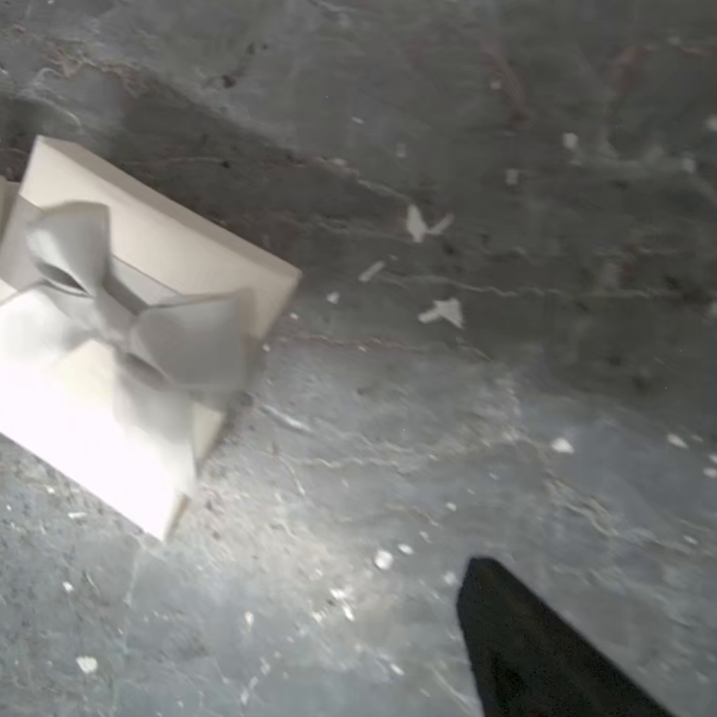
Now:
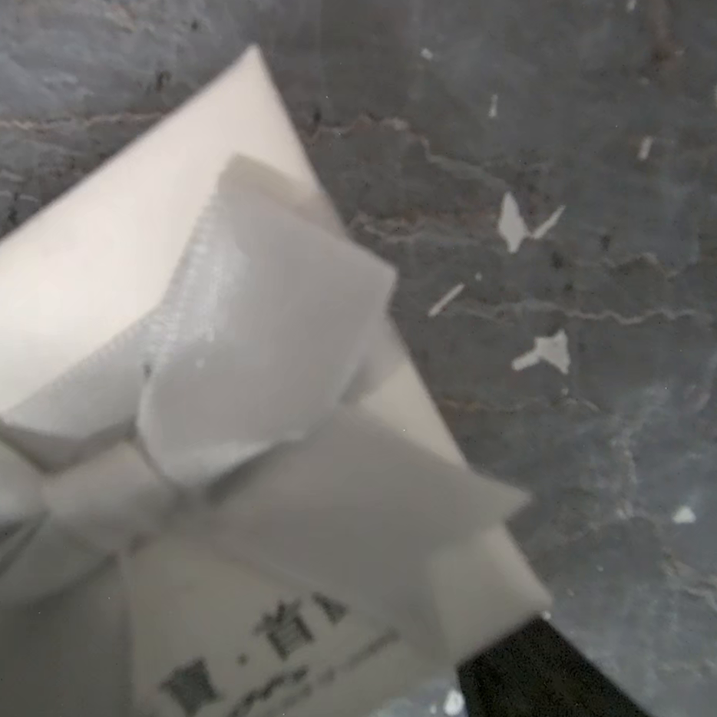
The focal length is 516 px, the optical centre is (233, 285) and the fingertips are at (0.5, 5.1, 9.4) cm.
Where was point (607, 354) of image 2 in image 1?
[490, 316]
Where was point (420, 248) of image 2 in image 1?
[354, 237]
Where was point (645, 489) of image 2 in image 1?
[527, 420]
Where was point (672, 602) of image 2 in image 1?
[557, 514]
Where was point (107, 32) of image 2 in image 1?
[178, 114]
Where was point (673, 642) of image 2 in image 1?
[560, 548]
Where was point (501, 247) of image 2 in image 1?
[409, 239]
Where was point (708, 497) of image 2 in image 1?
[583, 434]
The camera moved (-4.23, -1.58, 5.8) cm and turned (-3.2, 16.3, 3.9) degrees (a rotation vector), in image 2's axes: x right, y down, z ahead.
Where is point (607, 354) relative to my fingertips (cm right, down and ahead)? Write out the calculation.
Match in image 1: (490, 316)
Lens distortion: small
Corrected for the turn = (490, 316) rotated by (3.2, -16.3, -3.9) degrees = (326, 274)
Shift in x = 326 − 607 = -281 px
Pixels from centre = 326 − 233 = 93 px
Depth = (focal length × move right − pixels from centre × move ahead) / shift = (516 × (-4.23) − 93 × 5.8) / (-281) = (-2182.68 − 539.4) / (-281) = -2722.08 / (-281) = 9.7 cm
Right of the camera = (x − centre x) × depth / focal length = (607 − 233) × 9.7 / 516 = 7.0 cm
Down from the camera = (y − centre y) × depth / focal length = (354 − 285) × 9.7 / 516 = 1.3 cm
From the fingertips = (right, down, depth) − fingertips = (7.0, 1.3, 9.7) − (0.5, 5.1, 9.4) = (6.5, -3.8, 0.3) cm
Is that point where the fingertips would close? no
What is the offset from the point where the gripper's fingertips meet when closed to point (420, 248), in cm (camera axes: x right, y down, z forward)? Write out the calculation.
Match in image 1: (354, 237)
Lens distortion: small
Corrected for the turn = (354, 237) rotated by (3.2, -16.3, -3.9) degrees = (201, 206)
Shift in x = 201 − 420 = -219 px
Pixels from centre = 201 − 233 = -32 px
Depth = (focal length × move right − pixels from centre × move ahead) / shift = (516 × (-4.23) − (-32) × 5.8) / (-219) = (-2182.68 − (-185.6)) / (-219) = -1997.08 / (-219) = 9.1 cm
Right of the camera = (x − centre x) × depth / focal length = (420 − 233) × 9.1 / 516 = 3.3 cm
Down from the camera = (y − centre y) × depth / focal length = (248 − 285) × 9.1 / 516 = -0.7 cm
From the fingertips = (right, down, depth) − fingertips = (3.3, -0.7, 9.1) − (0.5, 5.1, 9.4) = (2.8, -5.8, -0.3) cm
Is that point where the fingertips would close? no
